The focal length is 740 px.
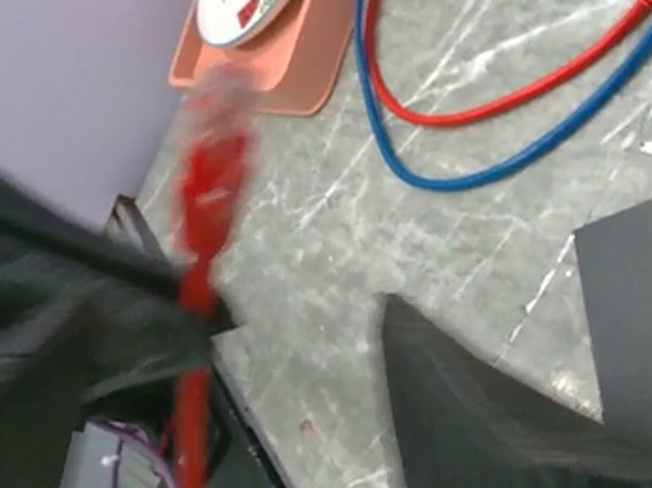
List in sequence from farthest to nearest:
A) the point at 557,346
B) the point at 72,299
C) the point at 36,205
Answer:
the point at 557,346 → the point at 36,205 → the point at 72,299

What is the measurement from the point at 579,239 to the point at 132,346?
0.664 ft

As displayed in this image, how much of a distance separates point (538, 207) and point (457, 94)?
9.7 cm

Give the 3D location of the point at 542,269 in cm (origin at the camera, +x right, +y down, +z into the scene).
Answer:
(9.7, 1.1, 34.3)

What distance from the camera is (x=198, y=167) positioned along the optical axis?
0.393 ft

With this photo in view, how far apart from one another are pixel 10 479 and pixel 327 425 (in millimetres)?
338

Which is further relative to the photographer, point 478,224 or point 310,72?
point 310,72

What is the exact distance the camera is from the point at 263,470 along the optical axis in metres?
0.465

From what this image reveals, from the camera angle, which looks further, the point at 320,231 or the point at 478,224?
the point at 320,231

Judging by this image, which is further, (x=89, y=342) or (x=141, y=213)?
(x=141, y=213)

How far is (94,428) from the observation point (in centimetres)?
68.1

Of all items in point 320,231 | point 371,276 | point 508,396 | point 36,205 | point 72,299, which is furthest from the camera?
point 320,231

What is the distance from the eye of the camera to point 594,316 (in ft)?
0.944

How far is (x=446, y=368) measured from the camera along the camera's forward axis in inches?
4.11

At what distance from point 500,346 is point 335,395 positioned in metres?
0.120

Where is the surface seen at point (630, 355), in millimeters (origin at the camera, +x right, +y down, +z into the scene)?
(107, 39, 272)

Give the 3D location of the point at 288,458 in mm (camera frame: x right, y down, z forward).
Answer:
(-24, 130, 452)

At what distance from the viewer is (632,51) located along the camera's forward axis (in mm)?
329

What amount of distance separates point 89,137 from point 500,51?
499 millimetres

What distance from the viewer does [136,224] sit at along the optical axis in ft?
2.491

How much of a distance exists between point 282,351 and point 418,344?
0.371 m

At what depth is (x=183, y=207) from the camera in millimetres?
127

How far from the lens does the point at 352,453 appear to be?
40.9 centimetres
